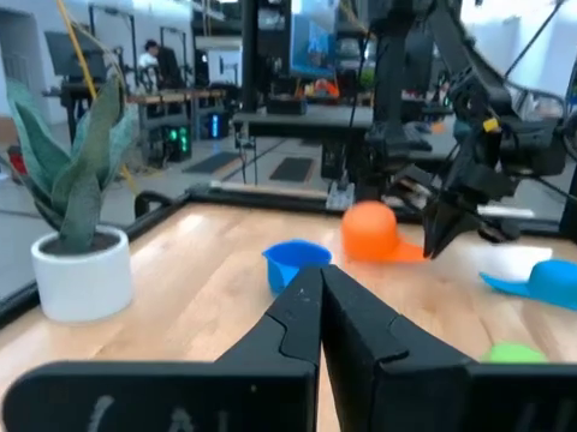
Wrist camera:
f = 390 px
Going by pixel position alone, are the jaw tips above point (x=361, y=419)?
yes
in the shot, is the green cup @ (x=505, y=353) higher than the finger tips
no
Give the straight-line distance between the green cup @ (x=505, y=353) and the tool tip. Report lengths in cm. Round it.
32 centimeters
